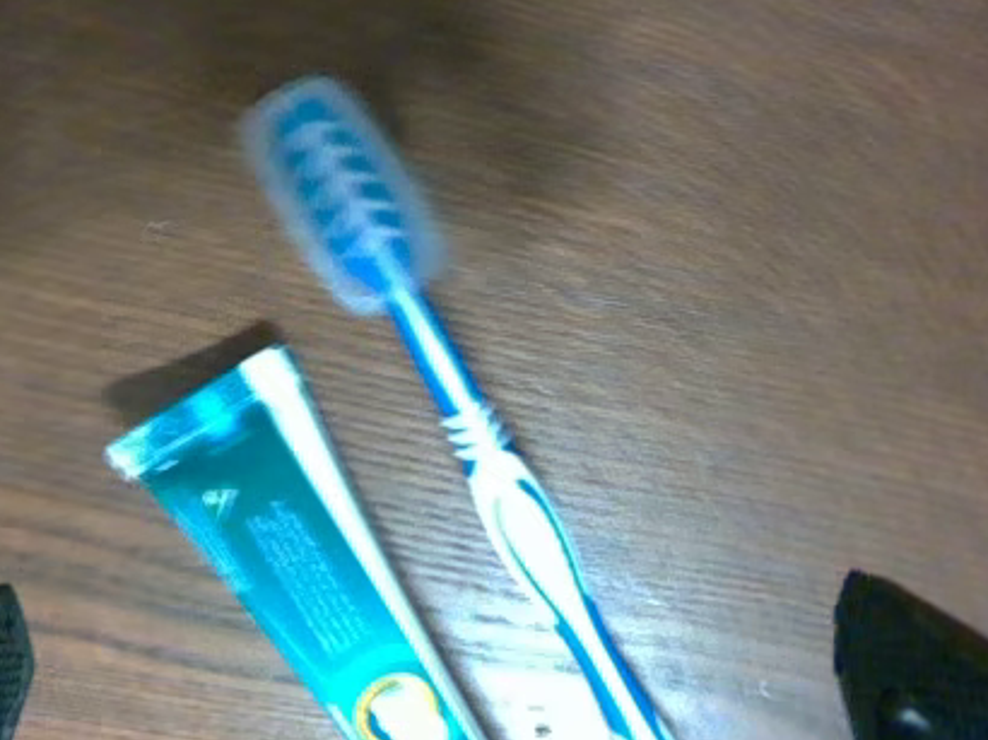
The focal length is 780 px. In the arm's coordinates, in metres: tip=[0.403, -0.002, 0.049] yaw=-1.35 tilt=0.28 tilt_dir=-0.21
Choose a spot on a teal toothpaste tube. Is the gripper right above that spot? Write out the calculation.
Teal toothpaste tube: at (230, 456)
Going straight down, the gripper lands at: (369, 472)
Gap right in the image ≈ -0.025 m
Gap up in the image ≈ 0.007 m
Image right, in the arm's axes = (cos(yaw), sin(yaw)) = (cos(-1.35), sin(-1.35)) = (0.219, -0.976)
Image up, in the arm's axes = (-sin(yaw), cos(yaw)) = (0.976, 0.219)
Move = gap right · image right + gap up · image up = -0.025 · (0.219, -0.976) + 0.007 · (0.976, 0.219) = (0.001, 0.026) m
New position = tip + move = (0.403, -0.002) + (0.001, 0.026) = (0.404, 0.024) m
Length of the move = √(0.001² + 0.026²) = 0.026 m
Lined up (within 0.02 m)? 0.026 ≥ 0.02, so no
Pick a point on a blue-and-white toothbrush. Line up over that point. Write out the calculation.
Blue-and-white toothbrush: at (343, 191)
Going straight down, the gripper lands at: (369, 472)
Gap right in the image ≈ -0.006 m
Gap up in the image ≈ 0.053 m
Image right, in the arm's axes = (cos(yaw), sin(yaw)) = (cos(-1.35), sin(-1.35)) = (0.219, -0.976)
Image up, in the arm's axes = (-sin(yaw), cos(yaw)) = (0.976, 0.219)
Move = gap right · image right + gap up · image up = -0.006 · (0.219, -0.976) + 0.053 · (0.976, 0.219) = (0.050, 0.017) m
New position = tip + move = (0.403, -0.002) + (0.050, 0.017) = (0.453, 0.015) m
Length of the move = √(0.050² + 0.017²) = 0.053 m
Lined up before the move (within 0.02 m)? 0.053 ≥ 0.02, so no
